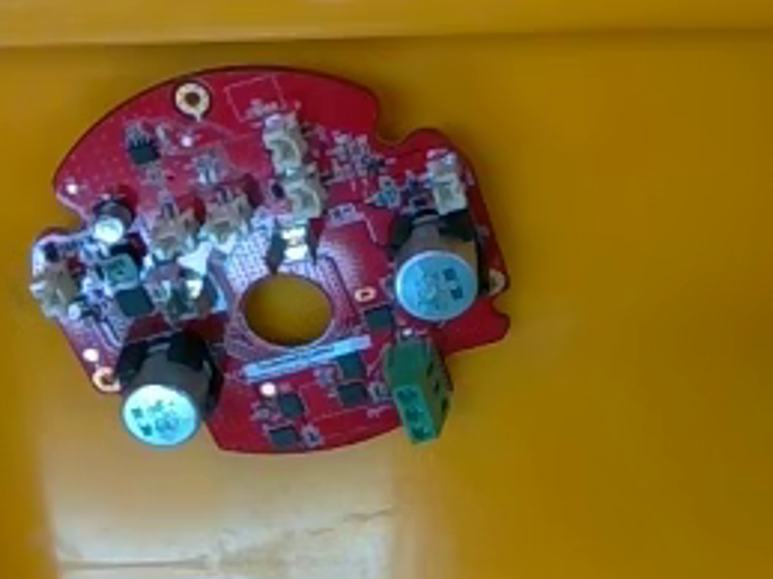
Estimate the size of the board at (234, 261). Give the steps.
Physical size ≈ 9.6 cm
Endpoints: (31, 261), (502, 261)
Size in pixels = 502 - 31 = 471 px
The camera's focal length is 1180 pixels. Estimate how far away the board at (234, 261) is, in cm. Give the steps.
Depth = focal length * physical size / size in pixels = 1180 * 9.6 / 471 = 24.1 cm
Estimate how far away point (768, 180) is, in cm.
23.9
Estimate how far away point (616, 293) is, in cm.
24.9
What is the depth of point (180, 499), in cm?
26.8
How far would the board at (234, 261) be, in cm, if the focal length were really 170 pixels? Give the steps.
Depth = focal length * physical size / size in pixels = 170 * 9.6 / 471 = 3.5 cm
